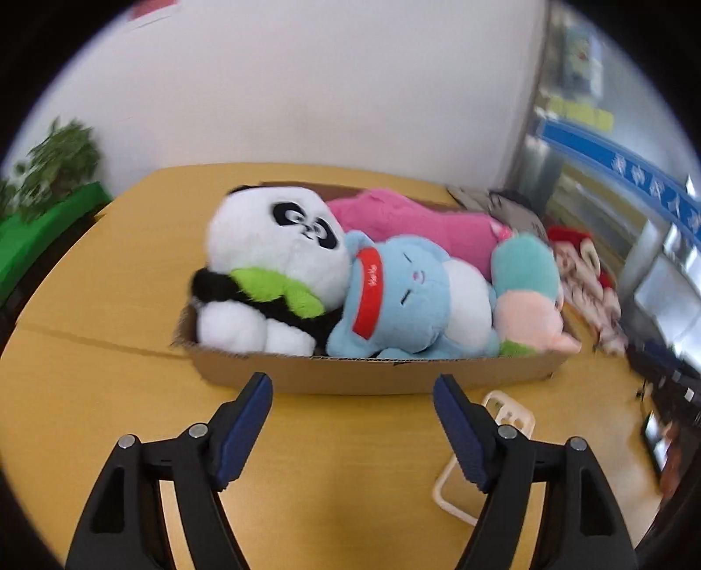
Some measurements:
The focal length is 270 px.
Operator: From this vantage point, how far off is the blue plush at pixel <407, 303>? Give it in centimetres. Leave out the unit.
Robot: 23.1
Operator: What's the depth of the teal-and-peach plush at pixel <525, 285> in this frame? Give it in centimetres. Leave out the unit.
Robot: 27.6
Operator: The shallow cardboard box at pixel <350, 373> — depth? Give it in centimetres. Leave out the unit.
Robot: 21.7
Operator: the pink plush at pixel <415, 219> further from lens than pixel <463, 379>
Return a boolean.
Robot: True
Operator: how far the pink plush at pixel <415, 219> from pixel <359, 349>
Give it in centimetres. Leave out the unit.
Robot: 20.8
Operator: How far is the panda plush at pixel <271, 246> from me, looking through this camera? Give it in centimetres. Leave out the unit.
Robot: 21.7
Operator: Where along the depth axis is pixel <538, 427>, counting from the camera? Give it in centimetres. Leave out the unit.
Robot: 24.6
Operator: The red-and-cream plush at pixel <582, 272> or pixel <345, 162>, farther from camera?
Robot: pixel <345, 162>
